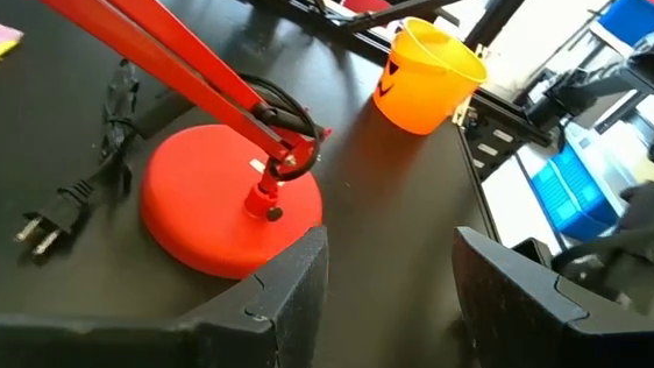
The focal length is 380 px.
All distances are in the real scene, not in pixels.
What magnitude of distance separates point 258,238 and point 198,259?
44 millimetres

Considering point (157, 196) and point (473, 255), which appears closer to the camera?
point (473, 255)

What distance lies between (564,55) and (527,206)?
150.5 centimetres

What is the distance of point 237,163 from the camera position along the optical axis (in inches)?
12.67

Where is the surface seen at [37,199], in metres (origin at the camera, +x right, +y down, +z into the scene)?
(-0.194, 0.011, 0.260)

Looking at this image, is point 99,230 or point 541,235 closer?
point 99,230

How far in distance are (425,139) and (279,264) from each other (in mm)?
516

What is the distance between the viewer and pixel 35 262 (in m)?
0.235

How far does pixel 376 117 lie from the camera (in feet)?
1.778

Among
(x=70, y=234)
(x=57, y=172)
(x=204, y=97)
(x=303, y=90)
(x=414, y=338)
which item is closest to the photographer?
(x=204, y=97)

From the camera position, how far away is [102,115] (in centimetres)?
33.0

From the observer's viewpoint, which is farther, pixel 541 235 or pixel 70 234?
pixel 541 235

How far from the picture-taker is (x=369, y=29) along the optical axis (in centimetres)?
67.3

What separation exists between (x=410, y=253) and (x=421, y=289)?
0.040m

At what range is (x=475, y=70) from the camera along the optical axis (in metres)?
0.545

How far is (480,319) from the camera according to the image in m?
0.085

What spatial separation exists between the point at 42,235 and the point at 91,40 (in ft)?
0.762

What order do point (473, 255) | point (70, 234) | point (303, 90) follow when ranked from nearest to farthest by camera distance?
point (473, 255) < point (70, 234) < point (303, 90)

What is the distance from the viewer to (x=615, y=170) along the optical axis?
7.825 ft

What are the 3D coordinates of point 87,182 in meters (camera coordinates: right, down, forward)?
(-0.172, -0.001, 0.278)

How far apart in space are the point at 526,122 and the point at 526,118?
0.021 metres

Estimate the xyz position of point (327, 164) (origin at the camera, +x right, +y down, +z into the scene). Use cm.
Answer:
(0.1, -2.1, 42.2)

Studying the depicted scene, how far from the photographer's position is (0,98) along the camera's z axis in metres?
0.298
